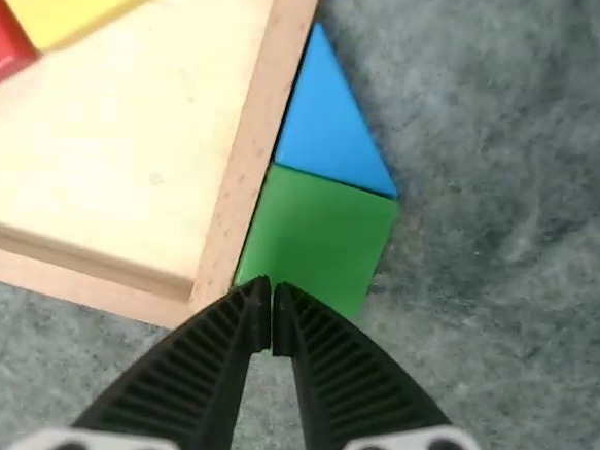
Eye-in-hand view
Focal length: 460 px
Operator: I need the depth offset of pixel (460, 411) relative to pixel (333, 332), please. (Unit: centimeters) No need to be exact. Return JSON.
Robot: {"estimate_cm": 4}
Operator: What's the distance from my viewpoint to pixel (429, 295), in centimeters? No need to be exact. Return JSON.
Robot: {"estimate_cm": 14}
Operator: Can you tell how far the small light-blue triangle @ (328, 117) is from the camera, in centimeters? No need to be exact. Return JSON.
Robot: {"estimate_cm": 12}
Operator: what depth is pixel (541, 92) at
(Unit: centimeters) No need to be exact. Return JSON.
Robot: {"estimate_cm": 12}
